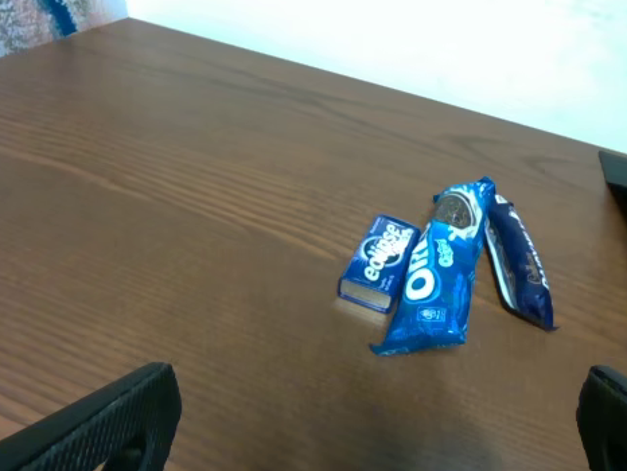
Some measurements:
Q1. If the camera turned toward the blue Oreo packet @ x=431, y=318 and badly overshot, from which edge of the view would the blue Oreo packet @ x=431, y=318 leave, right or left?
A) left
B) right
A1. A) left

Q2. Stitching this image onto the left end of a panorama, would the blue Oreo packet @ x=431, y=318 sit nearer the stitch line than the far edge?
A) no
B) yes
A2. B) yes

